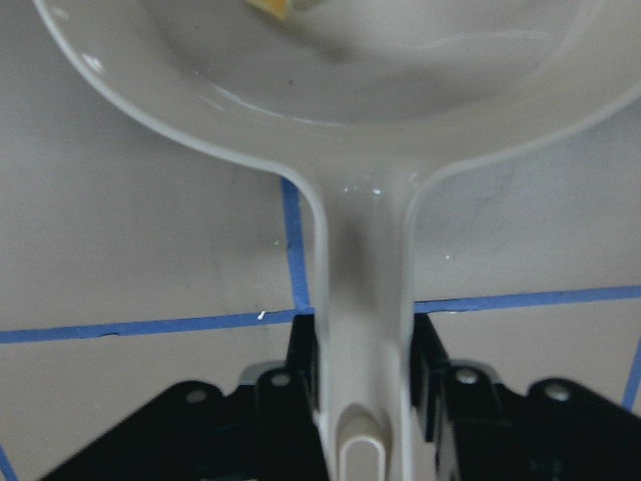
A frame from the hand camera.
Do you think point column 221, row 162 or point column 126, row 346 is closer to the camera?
point column 221, row 162
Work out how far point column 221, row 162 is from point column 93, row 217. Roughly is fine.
about 9 cm
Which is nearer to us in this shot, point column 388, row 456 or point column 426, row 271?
point column 388, row 456
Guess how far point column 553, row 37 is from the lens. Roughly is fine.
about 19 cm
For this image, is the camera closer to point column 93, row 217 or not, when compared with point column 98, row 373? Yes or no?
yes
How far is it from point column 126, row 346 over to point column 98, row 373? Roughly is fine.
about 3 cm
